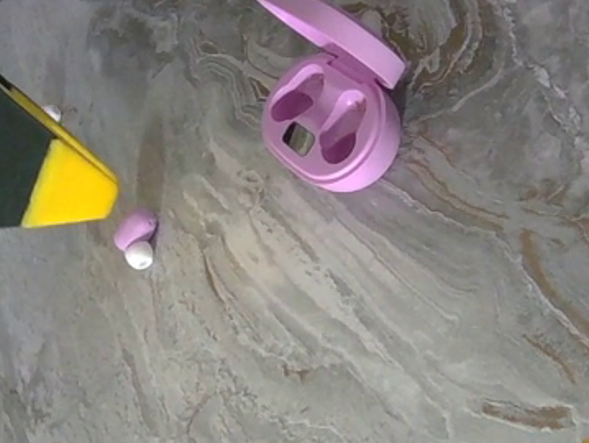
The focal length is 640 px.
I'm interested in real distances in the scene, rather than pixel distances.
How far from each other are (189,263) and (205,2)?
137 mm

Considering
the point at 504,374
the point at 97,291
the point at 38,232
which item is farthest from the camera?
the point at 38,232

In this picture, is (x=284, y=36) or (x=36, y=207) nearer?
(x=36, y=207)

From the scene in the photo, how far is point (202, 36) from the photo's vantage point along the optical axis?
0.315 m

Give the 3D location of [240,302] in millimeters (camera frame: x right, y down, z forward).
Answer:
(-20, 31, 245)

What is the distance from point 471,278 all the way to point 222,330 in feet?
0.342

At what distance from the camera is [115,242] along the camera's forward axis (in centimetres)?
29.3

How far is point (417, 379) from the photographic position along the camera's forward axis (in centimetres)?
18.7

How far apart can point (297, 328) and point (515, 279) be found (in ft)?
0.261

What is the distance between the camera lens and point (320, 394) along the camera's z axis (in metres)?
0.209

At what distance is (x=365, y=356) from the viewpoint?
0.202 metres

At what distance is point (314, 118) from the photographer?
0.727 ft

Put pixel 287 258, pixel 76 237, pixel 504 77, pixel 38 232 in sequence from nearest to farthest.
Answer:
pixel 504 77 → pixel 287 258 → pixel 76 237 → pixel 38 232

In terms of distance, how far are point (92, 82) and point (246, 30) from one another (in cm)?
12.8

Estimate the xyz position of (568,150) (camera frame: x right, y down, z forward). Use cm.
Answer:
(7.7, -2.0, 17.7)

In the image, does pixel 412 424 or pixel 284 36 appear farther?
pixel 284 36

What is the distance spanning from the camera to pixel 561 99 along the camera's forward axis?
0.600 ft

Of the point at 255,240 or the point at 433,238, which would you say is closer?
the point at 433,238

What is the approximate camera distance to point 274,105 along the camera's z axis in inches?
9.40

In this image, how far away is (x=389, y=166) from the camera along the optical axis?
21.7 centimetres

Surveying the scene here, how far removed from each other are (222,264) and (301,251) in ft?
0.134

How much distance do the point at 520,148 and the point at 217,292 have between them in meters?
0.130

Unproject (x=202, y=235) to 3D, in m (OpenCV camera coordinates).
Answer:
(-0.038, 0.006, 0.272)
